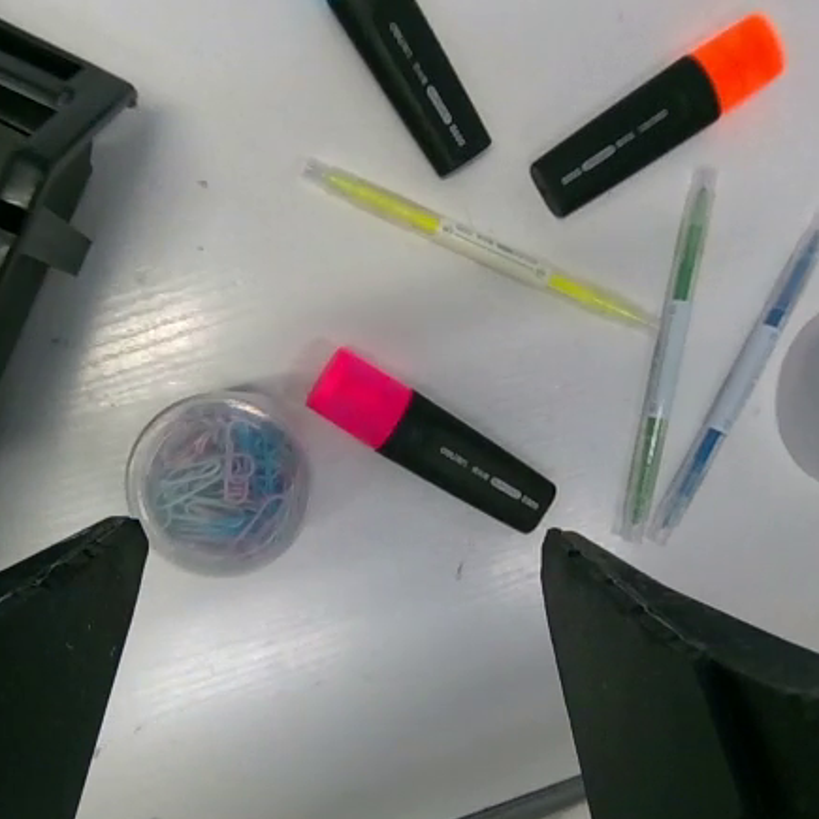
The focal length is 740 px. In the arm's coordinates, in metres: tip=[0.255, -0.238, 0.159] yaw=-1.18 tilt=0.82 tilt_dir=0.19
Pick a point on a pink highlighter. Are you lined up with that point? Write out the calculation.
Pink highlighter: pixel (356, 396)
Going straight down, the gripper lands at: (292, 485)
Gap right in the image ~ 0.026 m
Gap up in the image ~ 0.028 m
Image right, in the arm's axes = (cos(yaw), sin(yaw)) = (cos(-1.18), sin(-1.18)) = (0.381, -0.925)
Image up, in the arm's axes = (-sin(yaw), cos(yaw)) = (0.925, 0.381)
Move = gap right * image right + gap up * image up = 0.026 * (0.381, -0.925) + 0.028 * (0.925, 0.381) = (0.036, -0.013) m
Target = tip + move = (0.255, -0.238) + (0.036, -0.013) = (0.291, -0.251) m
Length of the move = sqrt(0.036**2 + (-0.013)**2) = 0.038 m
Lined up (within 0.02 m)? 0.038 >= 0.02, so no
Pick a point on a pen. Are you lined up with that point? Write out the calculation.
Pen: pixel (757, 349)
Going straight down, the gripper lands at: (292, 485)
Gap right in the image ~ 0.197 m
Gap up in the image ~ 0.048 m
Image right, in the arm's axes = (cos(yaw), sin(yaw)) = (cos(-1.18), sin(-1.18)) = (0.381, -0.925)
Image up, in the arm's axes = (-sin(yaw), cos(yaw)) = (0.925, 0.381)
Move = gap right * image right + gap up * image up = 0.197 * (0.381, -0.925) + 0.048 * (0.925, 0.381) = (0.119, -0.164) m
Target = tip + move = (0.255, -0.238) + (0.119, -0.164) = (0.374, -0.402) m
Length of the move = sqrt(0.119**2 + (-0.164)**2) = 0.203 m
Lined up (within 0.02 m)? 0.203 >= 0.02, so no
